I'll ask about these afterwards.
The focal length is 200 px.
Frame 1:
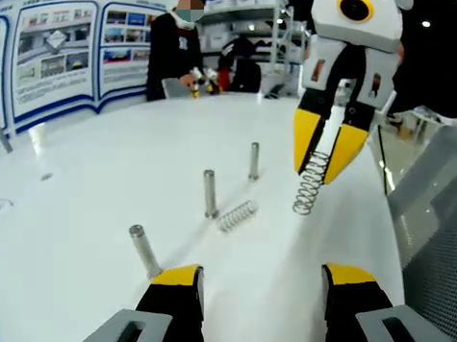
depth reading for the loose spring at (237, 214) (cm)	23.2
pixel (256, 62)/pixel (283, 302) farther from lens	pixel (256, 62)
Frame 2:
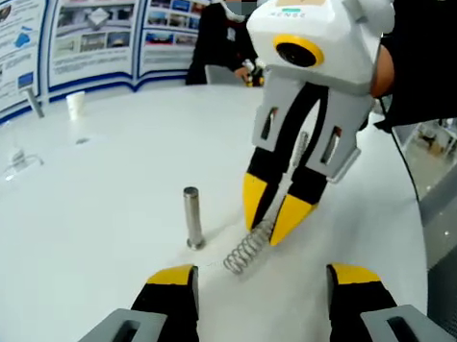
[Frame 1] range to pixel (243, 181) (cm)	31.3
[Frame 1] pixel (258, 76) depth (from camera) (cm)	215.5
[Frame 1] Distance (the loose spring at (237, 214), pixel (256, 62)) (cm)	233.1
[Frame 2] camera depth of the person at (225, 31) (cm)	120.1
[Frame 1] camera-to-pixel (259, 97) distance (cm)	120.2
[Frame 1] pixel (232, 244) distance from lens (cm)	19.9
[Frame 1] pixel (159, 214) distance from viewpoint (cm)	23.9
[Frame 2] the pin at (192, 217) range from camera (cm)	15.1
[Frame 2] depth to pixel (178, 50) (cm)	213.1
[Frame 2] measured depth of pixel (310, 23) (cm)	6.6
